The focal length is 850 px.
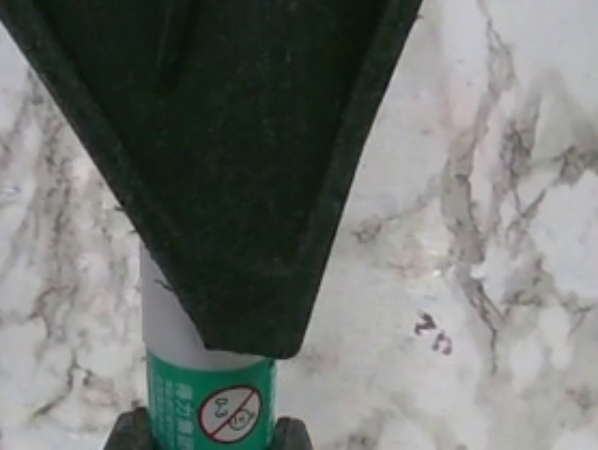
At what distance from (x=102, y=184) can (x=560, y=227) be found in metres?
0.201

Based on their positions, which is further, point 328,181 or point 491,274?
point 491,274

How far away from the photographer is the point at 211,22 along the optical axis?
96mm

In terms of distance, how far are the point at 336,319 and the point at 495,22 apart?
0.157 m

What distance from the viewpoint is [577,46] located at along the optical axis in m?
0.406

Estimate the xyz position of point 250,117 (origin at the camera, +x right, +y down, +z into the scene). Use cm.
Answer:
(-0.6, -1.2, 10.0)

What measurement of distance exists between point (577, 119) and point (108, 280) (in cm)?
22.2

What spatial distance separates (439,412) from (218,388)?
0.251m

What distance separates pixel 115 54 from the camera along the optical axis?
9.5cm

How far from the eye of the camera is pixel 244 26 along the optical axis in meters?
0.096

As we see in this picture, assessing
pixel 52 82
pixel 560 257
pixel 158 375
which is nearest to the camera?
pixel 52 82

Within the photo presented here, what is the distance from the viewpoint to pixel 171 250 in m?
0.103

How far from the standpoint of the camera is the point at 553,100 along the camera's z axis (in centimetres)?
39.7

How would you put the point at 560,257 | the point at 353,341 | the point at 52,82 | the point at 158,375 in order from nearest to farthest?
the point at 52,82
the point at 158,375
the point at 353,341
the point at 560,257

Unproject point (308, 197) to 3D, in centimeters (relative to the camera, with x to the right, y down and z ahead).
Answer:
(0.1, -0.3, 10.4)

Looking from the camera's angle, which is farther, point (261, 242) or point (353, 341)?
point (353, 341)

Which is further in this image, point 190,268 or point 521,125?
point 521,125

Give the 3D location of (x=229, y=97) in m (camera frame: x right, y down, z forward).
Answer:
(-0.008, -0.014, 0.099)

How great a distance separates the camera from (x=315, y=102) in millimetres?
101

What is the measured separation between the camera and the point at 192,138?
100 millimetres

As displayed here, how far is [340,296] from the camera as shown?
14.14 inches

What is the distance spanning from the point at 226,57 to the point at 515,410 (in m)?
0.296
